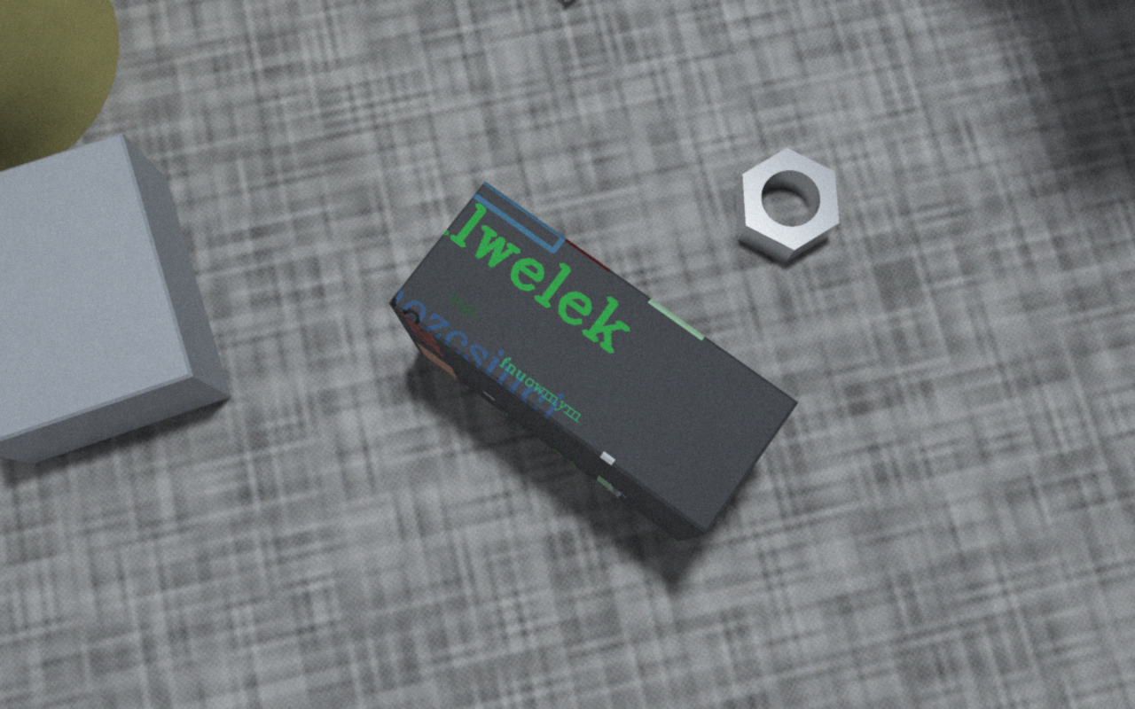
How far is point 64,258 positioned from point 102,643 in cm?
10.2

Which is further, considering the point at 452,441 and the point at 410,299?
the point at 452,441

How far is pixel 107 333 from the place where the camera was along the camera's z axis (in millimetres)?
273

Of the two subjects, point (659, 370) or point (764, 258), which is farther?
point (764, 258)

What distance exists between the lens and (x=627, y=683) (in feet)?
0.951

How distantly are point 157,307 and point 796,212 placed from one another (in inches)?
6.93

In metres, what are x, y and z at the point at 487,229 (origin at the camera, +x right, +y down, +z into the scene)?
(-0.019, -0.029, 0.254)

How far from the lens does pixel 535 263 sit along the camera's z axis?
0.828 ft

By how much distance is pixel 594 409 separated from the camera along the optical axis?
24.6cm

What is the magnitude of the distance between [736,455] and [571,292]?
0.052 m

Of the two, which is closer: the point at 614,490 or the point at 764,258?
the point at 614,490

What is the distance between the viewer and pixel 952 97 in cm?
32.3

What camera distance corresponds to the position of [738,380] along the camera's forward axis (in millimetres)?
247

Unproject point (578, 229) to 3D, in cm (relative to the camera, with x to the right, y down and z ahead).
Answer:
(0.3, -3.6, 31.4)

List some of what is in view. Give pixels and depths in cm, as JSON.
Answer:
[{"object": "nut", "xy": [795, 179], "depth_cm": 30.9}]

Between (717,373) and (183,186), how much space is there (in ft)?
0.552

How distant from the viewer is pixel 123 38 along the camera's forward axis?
32.4 centimetres

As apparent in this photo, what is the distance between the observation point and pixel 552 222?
31.4 centimetres
